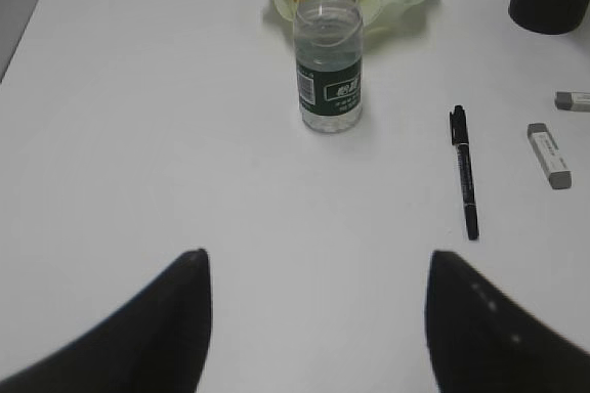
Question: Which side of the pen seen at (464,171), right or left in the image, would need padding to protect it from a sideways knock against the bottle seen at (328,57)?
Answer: left

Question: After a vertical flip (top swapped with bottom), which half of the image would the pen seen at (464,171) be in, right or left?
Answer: right

